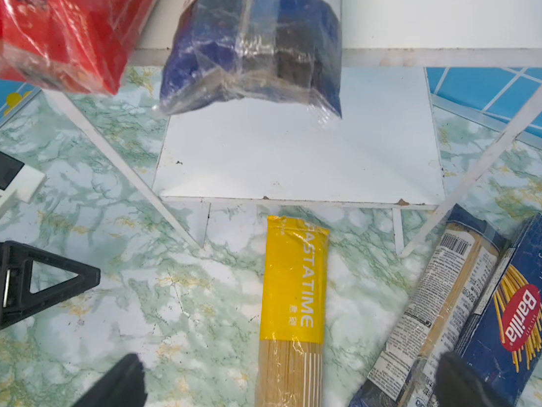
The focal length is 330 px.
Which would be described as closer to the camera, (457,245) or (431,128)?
(431,128)

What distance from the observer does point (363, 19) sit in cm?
16.4

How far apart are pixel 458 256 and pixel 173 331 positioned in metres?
0.373

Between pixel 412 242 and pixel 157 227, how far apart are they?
0.353 meters

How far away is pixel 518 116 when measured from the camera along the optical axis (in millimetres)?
185

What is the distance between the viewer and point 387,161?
0.324 metres

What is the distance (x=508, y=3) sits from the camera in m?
0.159

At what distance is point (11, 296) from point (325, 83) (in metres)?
0.311

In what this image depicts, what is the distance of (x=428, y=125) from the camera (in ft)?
1.100

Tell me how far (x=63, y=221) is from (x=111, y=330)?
0.598 ft

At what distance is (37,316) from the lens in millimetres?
470

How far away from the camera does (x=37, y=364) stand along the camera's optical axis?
446 millimetres

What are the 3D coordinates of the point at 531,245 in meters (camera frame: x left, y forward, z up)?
(-0.327, 0.400, -0.049)

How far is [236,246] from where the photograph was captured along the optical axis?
0.478 meters

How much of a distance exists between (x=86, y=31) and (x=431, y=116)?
0.322 meters

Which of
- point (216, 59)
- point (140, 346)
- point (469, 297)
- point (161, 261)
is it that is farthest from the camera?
point (161, 261)

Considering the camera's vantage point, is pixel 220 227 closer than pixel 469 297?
No

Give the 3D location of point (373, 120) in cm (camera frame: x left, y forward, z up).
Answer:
(-11.1, 34.4, 8.4)

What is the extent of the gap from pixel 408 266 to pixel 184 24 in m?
0.409

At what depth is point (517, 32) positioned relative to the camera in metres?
0.151

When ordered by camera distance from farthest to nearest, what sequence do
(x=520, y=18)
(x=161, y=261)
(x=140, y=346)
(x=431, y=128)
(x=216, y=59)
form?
(x=161, y=261) → (x=140, y=346) → (x=431, y=128) → (x=520, y=18) → (x=216, y=59)

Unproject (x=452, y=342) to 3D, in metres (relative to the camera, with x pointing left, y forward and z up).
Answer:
(-0.208, 0.377, -0.148)

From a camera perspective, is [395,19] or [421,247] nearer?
[395,19]
